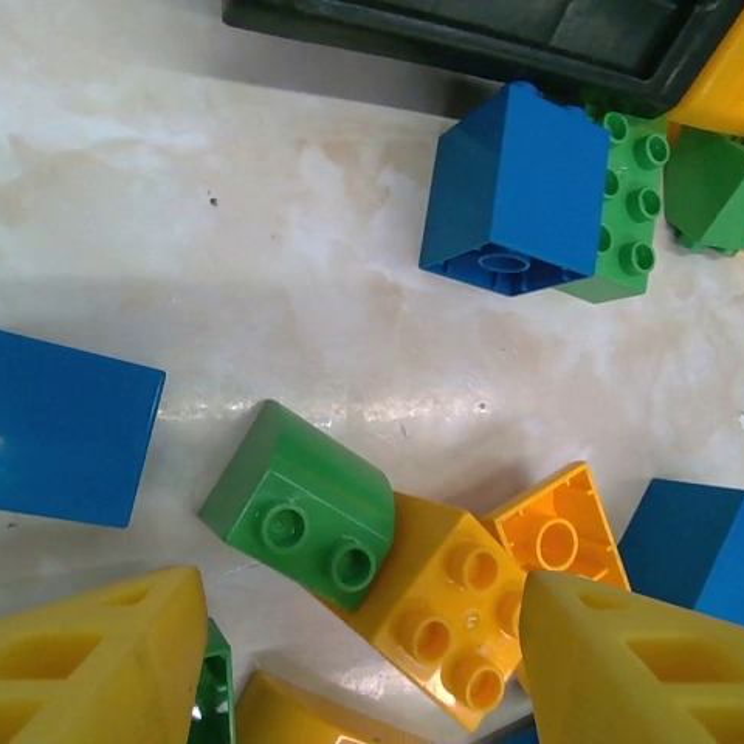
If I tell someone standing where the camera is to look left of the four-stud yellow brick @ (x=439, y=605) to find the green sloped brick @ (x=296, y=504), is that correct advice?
Yes.
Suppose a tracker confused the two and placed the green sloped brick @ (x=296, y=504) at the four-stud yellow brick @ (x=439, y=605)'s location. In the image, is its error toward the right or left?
Right.
